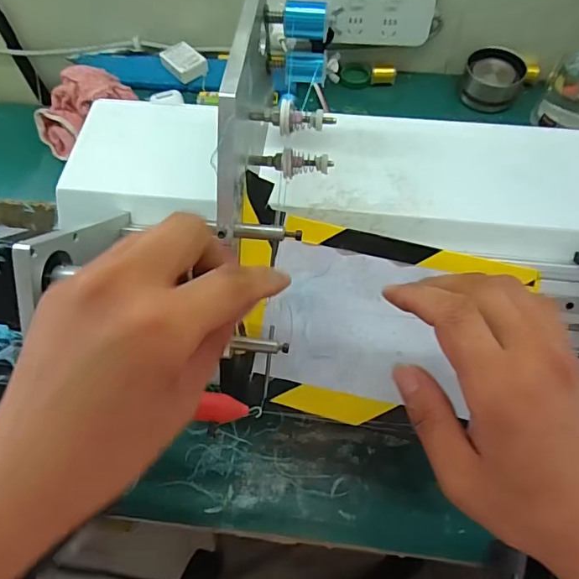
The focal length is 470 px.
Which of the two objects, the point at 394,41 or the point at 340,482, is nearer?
the point at 340,482

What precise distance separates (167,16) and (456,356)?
2.053ft

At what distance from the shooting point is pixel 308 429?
43.7 centimetres

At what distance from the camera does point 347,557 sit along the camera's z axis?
509mm

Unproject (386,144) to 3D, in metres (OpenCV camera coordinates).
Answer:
(0.085, -0.127, 0.418)

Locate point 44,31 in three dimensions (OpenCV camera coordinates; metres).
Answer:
(-0.368, -0.387, 0.722)

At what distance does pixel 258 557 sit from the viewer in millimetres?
490

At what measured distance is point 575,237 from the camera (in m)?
0.381

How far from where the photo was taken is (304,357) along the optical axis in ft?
1.204

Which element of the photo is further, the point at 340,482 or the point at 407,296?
the point at 340,482

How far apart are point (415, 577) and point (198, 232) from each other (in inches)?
18.68

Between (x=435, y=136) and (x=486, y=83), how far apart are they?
0.257 meters

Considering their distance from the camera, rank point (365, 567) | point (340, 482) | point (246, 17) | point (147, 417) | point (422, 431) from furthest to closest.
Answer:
point (365, 567) > point (340, 482) > point (246, 17) > point (422, 431) > point (147, 417)

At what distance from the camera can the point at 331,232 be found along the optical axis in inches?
14.02

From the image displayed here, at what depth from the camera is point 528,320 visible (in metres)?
0.249

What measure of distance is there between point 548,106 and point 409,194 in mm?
320

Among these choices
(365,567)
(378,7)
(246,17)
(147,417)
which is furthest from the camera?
(378,7)

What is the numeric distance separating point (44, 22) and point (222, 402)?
0.685 meters

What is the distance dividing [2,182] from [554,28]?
85.7cm

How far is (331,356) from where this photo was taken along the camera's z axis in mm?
365

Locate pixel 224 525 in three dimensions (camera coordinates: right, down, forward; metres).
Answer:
(-0.055, 0.201, 0.402)

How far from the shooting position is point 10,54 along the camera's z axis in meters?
0.732

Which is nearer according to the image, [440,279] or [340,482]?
[440,279]
